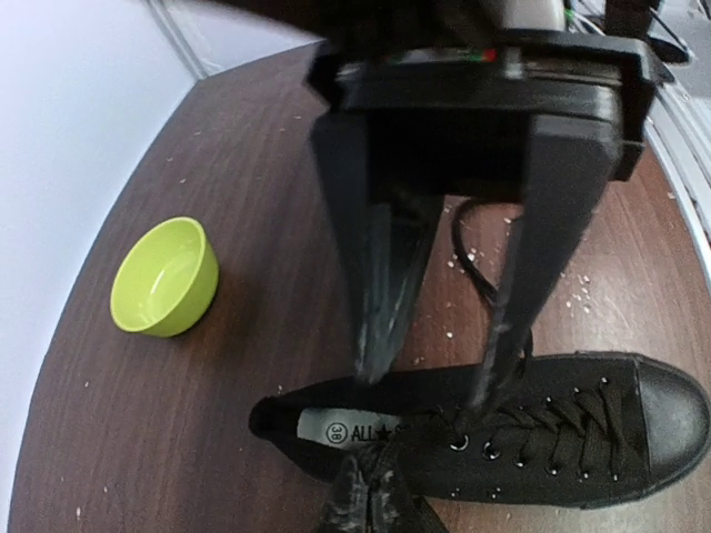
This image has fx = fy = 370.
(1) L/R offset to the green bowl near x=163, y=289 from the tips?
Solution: left: 19.8 cm
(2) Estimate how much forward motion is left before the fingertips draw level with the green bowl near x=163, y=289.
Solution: about 22.8 cm
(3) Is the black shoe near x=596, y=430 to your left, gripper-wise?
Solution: nope
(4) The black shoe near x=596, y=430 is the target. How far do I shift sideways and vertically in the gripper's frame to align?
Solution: right: 10.7 cm, down: 3.8 cm
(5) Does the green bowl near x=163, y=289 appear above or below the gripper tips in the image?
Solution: above
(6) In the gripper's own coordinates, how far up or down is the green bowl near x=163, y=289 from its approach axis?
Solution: down: 5.7 cm
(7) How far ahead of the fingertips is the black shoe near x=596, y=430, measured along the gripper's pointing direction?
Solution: about 3.9 cm
